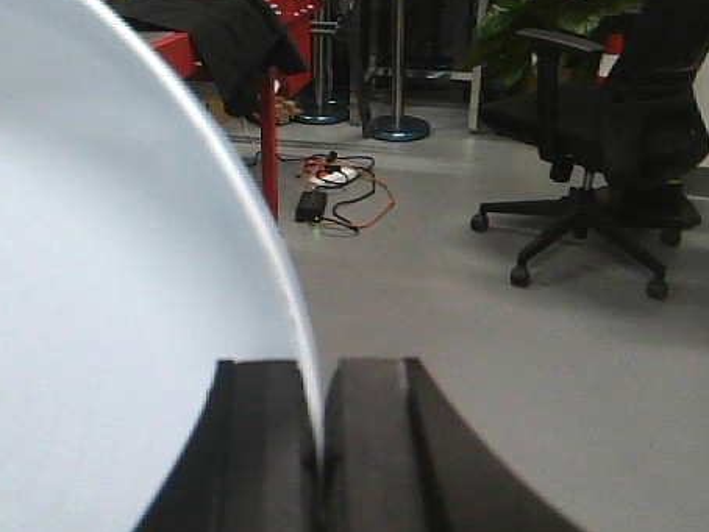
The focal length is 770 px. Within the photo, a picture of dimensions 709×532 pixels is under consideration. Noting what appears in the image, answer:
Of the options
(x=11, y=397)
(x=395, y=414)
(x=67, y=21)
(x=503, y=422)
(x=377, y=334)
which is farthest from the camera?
(x=377, y=334)

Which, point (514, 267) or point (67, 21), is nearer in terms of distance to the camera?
point (67, 21)

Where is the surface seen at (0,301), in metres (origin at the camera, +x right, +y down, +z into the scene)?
(-0.078, 0.008, 0.168)

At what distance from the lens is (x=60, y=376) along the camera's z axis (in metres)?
0.164

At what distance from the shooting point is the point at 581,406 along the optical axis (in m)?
1.872

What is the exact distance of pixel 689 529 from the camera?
5.084 feet

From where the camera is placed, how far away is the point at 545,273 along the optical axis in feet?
8.065

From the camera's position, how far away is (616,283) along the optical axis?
2.413 metres

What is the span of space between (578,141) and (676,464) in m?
0.940

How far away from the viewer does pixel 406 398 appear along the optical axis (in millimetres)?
104

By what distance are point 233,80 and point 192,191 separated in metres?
1.745

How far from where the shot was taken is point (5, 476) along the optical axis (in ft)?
0.537

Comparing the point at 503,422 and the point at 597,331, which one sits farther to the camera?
the point at 597,331

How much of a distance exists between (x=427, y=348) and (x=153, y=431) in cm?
191.8

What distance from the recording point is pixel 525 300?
90.76 inches

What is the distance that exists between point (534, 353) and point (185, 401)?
198.5cm

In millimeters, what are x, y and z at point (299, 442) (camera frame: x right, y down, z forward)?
(-7, 21, 95)

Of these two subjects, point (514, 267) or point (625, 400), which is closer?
point (625, 400)

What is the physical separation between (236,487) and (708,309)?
96.05 inches

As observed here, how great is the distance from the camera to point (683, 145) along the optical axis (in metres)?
2.333

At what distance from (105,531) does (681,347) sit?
7.084 feet

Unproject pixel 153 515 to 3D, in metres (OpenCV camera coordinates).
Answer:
(-0.021, 0.026, 0.082)

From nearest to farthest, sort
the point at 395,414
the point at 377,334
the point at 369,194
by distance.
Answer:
1. the point at 395,414
2. the point at 377,334
3. the point at 369,194
